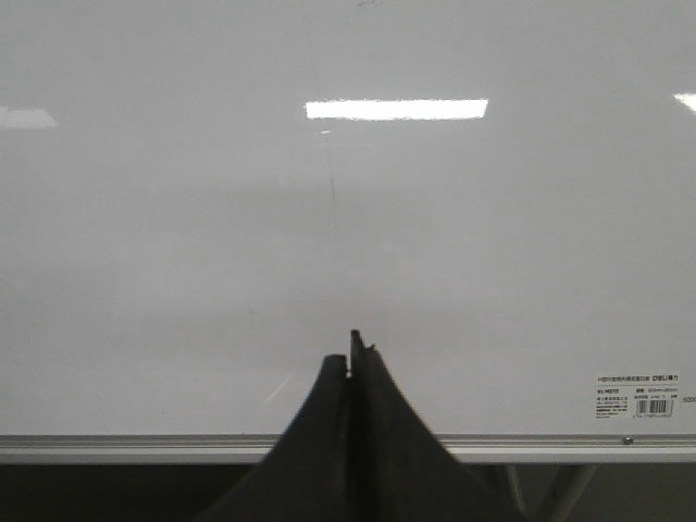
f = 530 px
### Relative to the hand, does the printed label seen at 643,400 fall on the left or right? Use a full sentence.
To reach the printed label seen at 643,400, the hand has to go right.

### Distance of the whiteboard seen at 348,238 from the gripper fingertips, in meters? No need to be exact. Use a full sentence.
The gap between the jaw tips and the whiteboard seen at 348,238 is about 0.19 meters.

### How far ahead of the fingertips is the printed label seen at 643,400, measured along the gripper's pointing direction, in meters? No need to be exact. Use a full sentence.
Only counting the approach direction, the printed label seen at 643,400 is forward of the fingertip plane by 0.17 meters.

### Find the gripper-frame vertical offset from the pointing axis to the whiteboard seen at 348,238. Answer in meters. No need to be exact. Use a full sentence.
The up/down move of the end effector in its own frame that lines it up with the whiteboard seen at 348,238 is 0.03 meters down.

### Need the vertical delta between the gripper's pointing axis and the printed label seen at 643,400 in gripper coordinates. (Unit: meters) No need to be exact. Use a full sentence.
From the hand camera's perspective, the printed label seen at 643,400 is offset from the gripper centerline by 0.12 meters down.

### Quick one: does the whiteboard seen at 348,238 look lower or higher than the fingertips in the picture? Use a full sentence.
The whiteboard seen at 348,238 is higher in the picture.

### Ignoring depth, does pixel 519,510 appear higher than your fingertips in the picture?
No.

